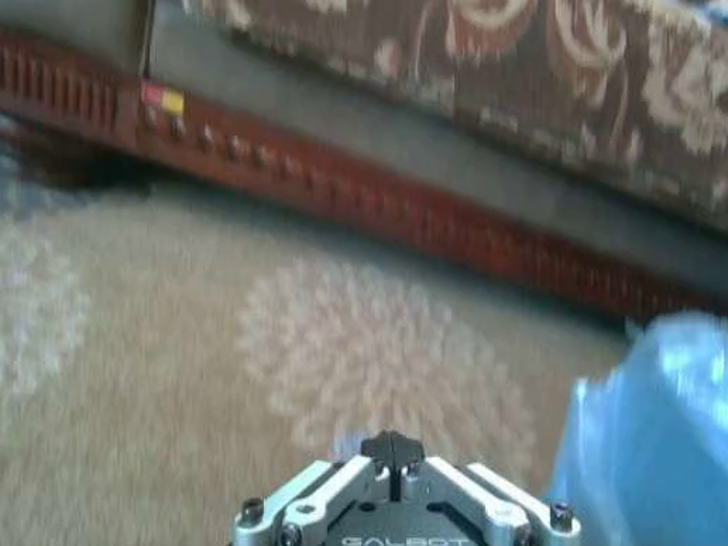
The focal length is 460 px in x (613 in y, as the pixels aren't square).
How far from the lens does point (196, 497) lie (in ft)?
1.302

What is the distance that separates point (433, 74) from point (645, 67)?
32.4cm

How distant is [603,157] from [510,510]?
2.229ft

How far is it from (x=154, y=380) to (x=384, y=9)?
0.429 m

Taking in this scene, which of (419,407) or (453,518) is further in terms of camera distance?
(419,407)

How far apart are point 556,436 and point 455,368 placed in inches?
6.52

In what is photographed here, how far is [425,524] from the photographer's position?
0.126 m

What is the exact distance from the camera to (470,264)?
2.686 feet

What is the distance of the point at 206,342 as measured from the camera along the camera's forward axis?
21.78 inches

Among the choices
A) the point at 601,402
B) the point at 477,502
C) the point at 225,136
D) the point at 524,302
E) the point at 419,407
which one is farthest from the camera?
the point at 524,302

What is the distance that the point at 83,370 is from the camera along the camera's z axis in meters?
0.455

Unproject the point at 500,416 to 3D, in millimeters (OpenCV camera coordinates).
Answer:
(197, 156, 656)

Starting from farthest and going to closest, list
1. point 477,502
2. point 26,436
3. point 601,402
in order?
point 26,436 > point 601,402 > point 477,502

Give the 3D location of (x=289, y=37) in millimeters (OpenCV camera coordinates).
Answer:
(-93, -223, 589)

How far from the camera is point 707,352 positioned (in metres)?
0.216

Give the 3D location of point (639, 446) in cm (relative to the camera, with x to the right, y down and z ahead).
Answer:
(13.2, 6.2, 21.5)

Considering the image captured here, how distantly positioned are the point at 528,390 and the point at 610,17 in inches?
16.91

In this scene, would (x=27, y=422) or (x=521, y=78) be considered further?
(x=521, y=78)

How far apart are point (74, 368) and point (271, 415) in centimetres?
19.8

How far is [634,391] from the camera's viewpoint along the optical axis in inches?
9.01

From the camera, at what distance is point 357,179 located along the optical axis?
73.4 centimetres

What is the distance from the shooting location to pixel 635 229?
2.824 ft

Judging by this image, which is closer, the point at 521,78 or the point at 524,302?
the point at 521,78
